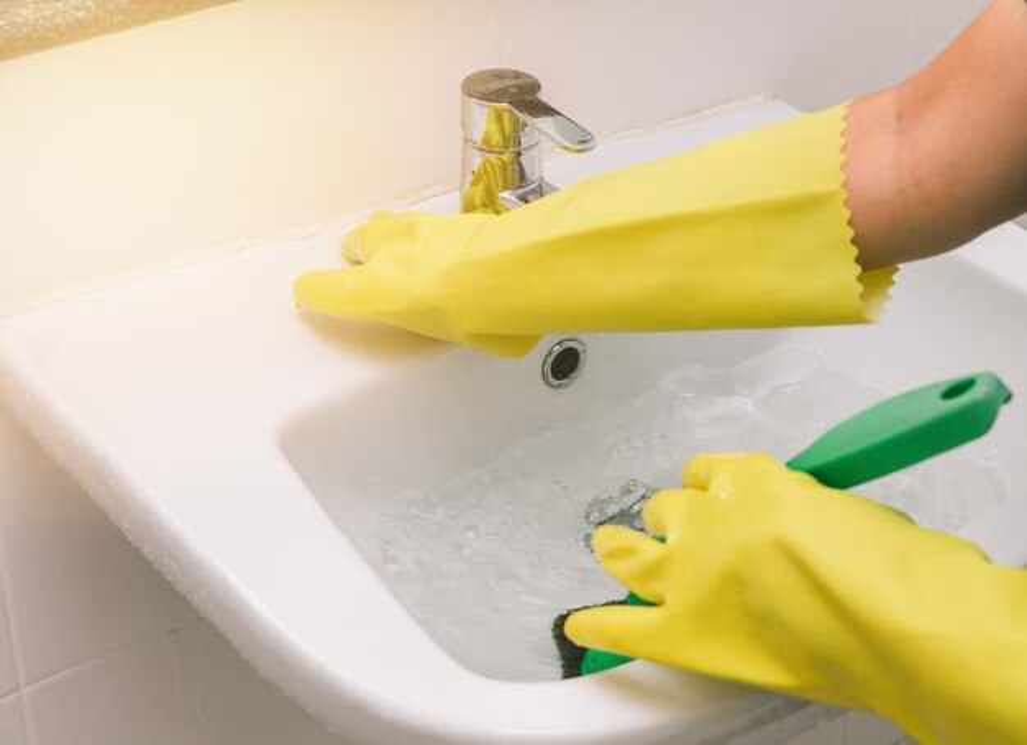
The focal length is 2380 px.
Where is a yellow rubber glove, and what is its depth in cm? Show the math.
Location: (625, 250)
Edges: (296, 294), (847, 220)
Span in pixels = sqrt((847 - 296)^2 + (294 - 220)^2) = 556 px
True span: about 30.6 cm
Distance = focal length * true span / span in pixels = 2380 * 30.6 / 556 = 131.0 cm
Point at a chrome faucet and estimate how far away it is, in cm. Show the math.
Location: (509, 140)
Edges: (499, 210), (519, 71)
Span in pixels = sqrt((519 - 499)^2 + (210 - 71)^2) = 140 px
True span: about 8.3 cm
Distance = focal length * true span / span in pixels = 2380 * 8.3 / 140 = 141.1 cm
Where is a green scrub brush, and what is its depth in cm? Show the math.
Location: (855, 461)
Edges: (556, 649), (996, 376)
Span in pixels = sqrt((996 - 556)^2 + (649 - 376)^2) = 518 px
True span: about 25.1 cm
Distance = focal length * true span / span in pixels = 2380 * 25.1 / 518 = 115.3 cm
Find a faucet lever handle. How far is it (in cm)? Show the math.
Location: (520, 105)
Edges: (461, 84), (594, 140)
Span in pixels = sqrt((594 - 461)^2 + (140 - 84)^2) = 144 px
True span: about 8.4 cm
Distance = focal length * true span / span in pixels = 2380 * 8.4 / 144 = 138.8 cm
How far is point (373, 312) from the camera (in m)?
1.396
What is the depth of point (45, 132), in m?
1.366
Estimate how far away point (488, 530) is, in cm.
139.5
